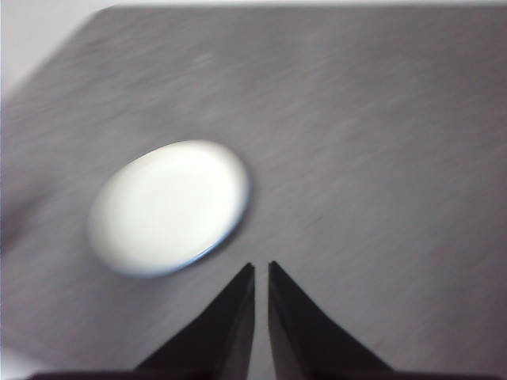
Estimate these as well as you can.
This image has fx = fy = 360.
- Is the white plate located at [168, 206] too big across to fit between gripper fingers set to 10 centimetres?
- Yep
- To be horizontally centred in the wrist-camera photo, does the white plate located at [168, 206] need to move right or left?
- Right
